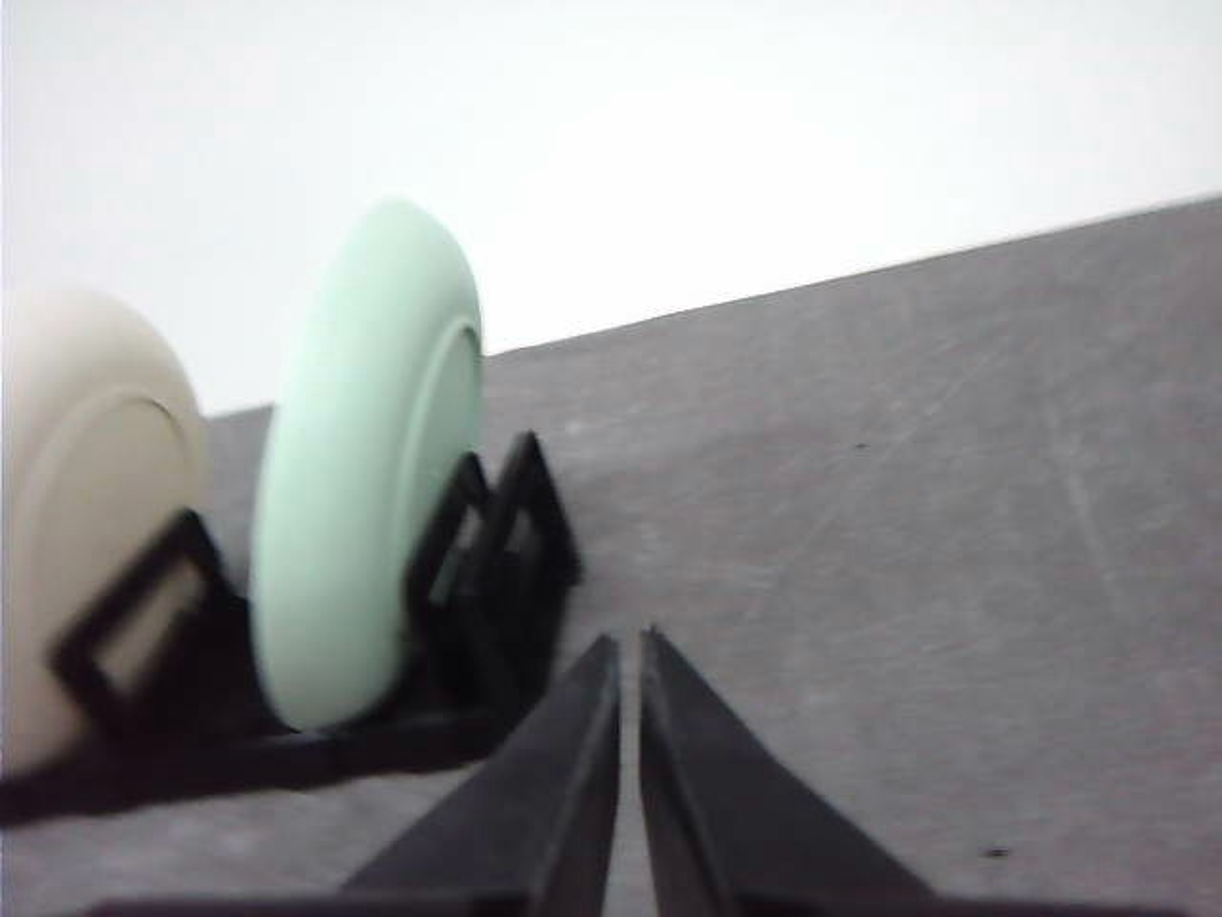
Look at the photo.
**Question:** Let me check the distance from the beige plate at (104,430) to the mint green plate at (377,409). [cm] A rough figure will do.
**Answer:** 16 cm

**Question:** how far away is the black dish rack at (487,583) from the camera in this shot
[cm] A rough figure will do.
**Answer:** 30 cm

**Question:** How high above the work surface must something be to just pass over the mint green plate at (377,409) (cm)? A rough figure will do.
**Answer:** 18 cm

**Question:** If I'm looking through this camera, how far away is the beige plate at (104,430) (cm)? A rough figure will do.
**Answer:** 34 cm

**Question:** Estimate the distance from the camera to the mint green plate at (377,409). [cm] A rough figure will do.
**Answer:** 25 cm

